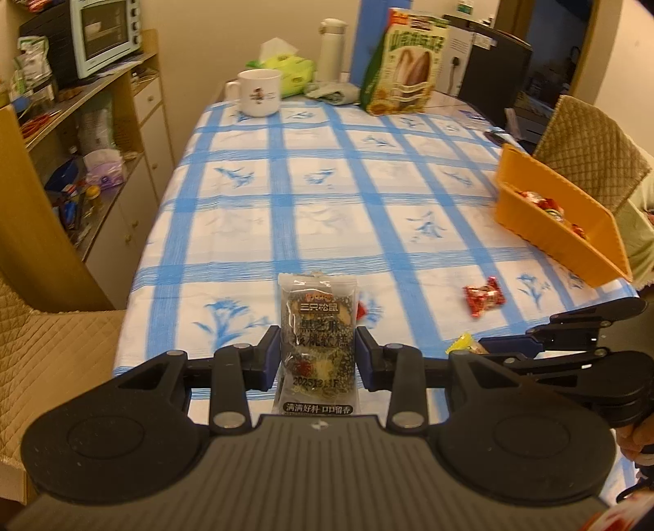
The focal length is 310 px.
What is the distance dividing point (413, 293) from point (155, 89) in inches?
51.81

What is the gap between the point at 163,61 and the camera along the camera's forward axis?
0.996 m

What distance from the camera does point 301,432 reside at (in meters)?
0.057

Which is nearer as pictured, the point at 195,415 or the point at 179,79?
the point at 195,415

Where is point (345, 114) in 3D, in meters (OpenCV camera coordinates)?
(0.055, -0.296, 0.576)

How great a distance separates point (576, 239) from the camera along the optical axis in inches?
11.51

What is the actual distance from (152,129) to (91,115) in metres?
0.304

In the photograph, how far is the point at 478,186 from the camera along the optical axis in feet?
1.480

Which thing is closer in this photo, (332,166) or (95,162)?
(332,166)

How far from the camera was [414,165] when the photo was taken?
1.522ft

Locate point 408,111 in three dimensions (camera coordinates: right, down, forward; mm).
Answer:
(208, -343, 634)

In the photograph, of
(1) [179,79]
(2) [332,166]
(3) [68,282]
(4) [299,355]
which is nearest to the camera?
(4) [299,355]

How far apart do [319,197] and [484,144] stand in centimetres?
47.1

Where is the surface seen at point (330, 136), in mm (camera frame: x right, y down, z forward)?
(21, -212, 499)

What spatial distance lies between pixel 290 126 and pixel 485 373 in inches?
20.55

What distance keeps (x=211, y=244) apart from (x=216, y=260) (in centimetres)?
2.4

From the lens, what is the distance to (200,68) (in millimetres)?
1062

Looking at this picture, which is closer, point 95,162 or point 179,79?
point 95,162

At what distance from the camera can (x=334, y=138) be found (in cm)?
49.4

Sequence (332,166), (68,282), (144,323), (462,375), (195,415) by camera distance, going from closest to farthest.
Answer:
(462,375)
(195,415)
(144,323)
(332,166)
(68,282)

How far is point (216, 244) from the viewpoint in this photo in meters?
0.312

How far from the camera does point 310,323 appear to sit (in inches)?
5.75

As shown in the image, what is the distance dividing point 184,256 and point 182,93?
3.999ft
